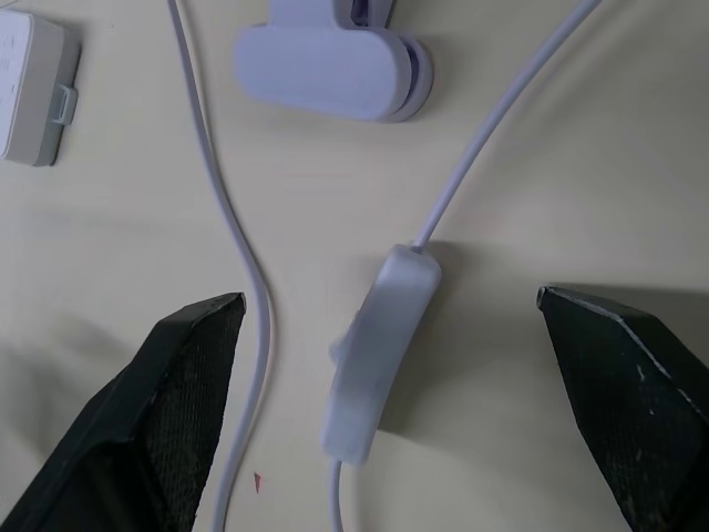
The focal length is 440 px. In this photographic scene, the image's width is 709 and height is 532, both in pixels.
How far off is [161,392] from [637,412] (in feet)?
0.24

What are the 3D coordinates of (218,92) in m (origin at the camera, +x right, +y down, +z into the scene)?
(-0.056, -0.075, 0.189)

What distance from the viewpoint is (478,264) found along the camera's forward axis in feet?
0.38

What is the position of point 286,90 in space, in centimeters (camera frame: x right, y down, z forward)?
(-2.1, -5.8, 14.3)

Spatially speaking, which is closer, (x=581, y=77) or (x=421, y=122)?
(x=581, y=77)

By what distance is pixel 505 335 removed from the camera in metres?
0.11

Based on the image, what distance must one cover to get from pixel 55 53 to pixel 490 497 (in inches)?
12.55

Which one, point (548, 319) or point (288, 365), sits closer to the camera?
point (548, 319)

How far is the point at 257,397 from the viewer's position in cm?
16.4

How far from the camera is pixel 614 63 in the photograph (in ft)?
0.33

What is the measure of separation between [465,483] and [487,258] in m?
0.06

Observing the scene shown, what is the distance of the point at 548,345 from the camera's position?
0.10 m

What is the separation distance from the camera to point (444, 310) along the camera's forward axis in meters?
0.12

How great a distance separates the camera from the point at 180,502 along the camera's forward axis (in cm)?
6.7

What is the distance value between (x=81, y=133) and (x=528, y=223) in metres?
0.27

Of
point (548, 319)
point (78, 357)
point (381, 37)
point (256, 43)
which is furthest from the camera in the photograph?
point (78, 357)

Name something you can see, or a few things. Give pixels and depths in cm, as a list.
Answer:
- switch [379,349]: 10.9 cm

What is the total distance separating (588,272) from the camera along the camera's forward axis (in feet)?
0.34
